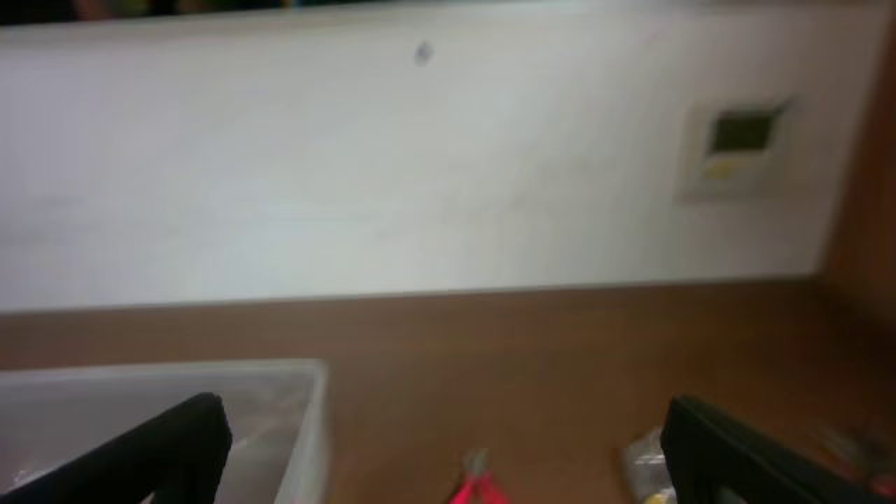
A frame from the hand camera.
> left or right of the jaws: the container at (70, 408)
Use a full sentence.
To bring the tool in line with the container at (70, 408), nudge it left.
> Tell me the along-axis distance from the gripper's tips to the container at (70, 408). Measure in millimetres. Use a full sentence.
Looking down the gripper's axis, the fingertips are behind the container at (70, 408) by 223 millimeters.
